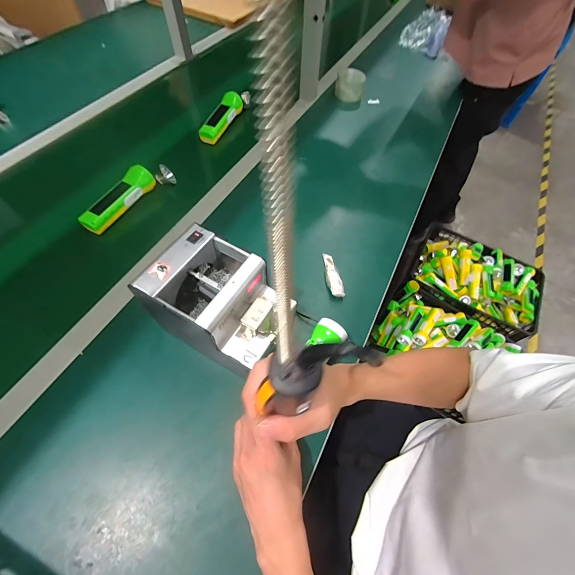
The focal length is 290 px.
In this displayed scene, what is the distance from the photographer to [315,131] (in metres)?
0.829

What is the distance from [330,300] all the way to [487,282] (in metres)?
1.092

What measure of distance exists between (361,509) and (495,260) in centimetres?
129.3

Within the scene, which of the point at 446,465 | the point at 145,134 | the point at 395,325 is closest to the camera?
the point at 446,465

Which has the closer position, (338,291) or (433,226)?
(338,291)

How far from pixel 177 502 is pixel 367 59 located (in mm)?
1306

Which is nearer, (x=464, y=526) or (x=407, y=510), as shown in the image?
(x=464, y=526)

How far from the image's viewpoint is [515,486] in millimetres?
237

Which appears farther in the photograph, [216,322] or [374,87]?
[374,87]

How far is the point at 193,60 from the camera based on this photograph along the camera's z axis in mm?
1007

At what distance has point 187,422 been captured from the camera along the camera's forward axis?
416 millimetres

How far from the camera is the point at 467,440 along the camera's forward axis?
331 mm

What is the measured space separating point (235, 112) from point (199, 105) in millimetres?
388

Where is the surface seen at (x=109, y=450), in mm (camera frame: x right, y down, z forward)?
(-238, 222, 390)

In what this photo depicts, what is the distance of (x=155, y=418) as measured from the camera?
0.414m

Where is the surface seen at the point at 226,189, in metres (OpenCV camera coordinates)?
(-0.131, -0.212, 0.655)

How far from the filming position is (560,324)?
1300mm

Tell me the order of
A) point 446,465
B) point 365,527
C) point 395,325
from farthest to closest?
point 395,325
point 365,527
point 446,465

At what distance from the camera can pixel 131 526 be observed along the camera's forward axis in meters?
0.351

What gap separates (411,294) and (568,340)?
0.820 meters

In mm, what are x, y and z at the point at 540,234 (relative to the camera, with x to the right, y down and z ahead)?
(1510, -307, 1625)

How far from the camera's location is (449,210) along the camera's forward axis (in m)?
1.449

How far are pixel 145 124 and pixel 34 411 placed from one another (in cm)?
87.3
